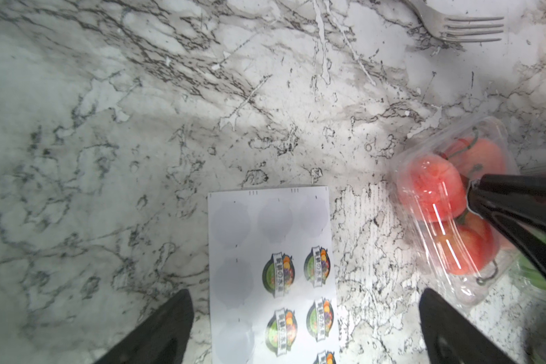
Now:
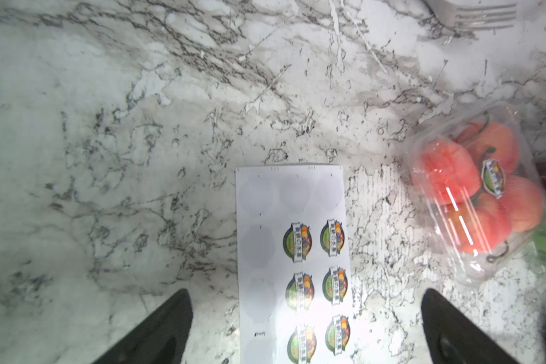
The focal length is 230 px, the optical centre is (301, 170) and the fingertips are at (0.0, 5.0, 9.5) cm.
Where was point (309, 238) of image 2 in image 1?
[292, 270]
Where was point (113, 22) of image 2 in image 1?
[55, 20]
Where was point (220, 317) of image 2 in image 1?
out of view
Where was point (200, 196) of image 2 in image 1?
[165, 227]
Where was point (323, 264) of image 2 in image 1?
[307, 297]
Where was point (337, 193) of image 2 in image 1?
[323, 217]
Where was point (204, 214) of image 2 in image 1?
[169, 248]
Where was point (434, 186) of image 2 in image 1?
[423, 206]
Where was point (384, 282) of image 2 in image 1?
[371, 310]
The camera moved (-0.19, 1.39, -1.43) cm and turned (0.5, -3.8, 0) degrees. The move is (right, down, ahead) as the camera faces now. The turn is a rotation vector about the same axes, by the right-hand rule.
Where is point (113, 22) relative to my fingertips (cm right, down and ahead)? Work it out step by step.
Same point in image 1: (55, 20)
Lens distortion: small
Without the rotation = (55, 20) rotated by (-0.5, 3.8, 0) degrees = (87, 32)
Shift in x = 87 − 113 = -26 px
Pixels from centre = 87 − 301 = -214 px
Depth = (focal length × move right − pixels from centre × move ahead) ÷ shift = (230 × (-0.19) − (-214) × (-1.43)) ÷ (-26) = (-43.7 − 306.02) ÷ (-26) = -349.72 ÷ (-26) = 13.5 cm
Right of the camera ≈ -11.0 cm
Down from the camera ≈ -8.2 cm
Offset = (right, down, depth) − fingertips = (-11.0, -8.2, 13.5) − (0.0, 5.0, 9.5) = (-11.0, -13.2, 4.0) cm
Is that point where the fingertips would close? no
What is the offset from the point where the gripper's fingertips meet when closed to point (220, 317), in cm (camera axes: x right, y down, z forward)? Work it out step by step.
Same point in image 1: out of view, so can't triangulate
Depth by eye ≈ 13.1 cm
Right of the camera ≈ -4.6 cm
Down from the camera ≈ 7.9 cm
Offset = (right, down, depth) − fingertips = (-4.6, 7.9, 13.1) − (0.0, 5.0, 9.5) = (-4.6, 2.9, 3.6) cm
Is that point where the fingertips would close? no
